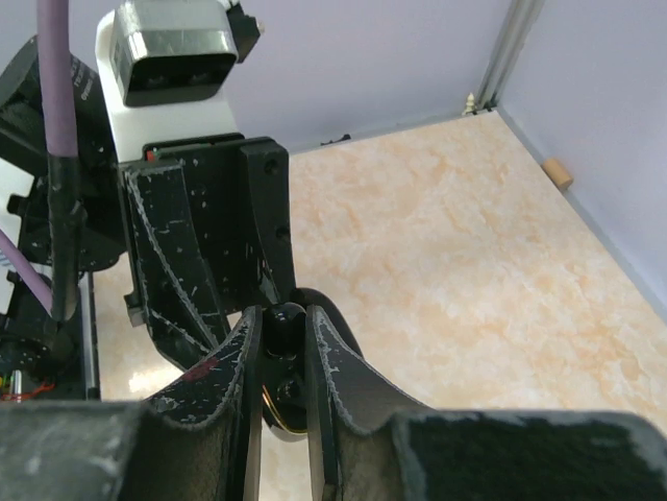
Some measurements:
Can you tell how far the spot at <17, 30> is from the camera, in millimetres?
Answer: Roughly 511 millimetres.
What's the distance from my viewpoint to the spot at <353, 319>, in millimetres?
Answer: Roughly 584 millimetres.
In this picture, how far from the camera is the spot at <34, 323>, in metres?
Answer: Roughly 0.420 metres.
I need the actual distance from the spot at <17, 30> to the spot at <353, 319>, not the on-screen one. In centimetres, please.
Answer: Roughly 54.3 centimetres.
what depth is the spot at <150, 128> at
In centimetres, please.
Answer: Roughly 19.3 centimetres.
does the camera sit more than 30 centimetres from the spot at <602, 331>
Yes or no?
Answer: Yes.
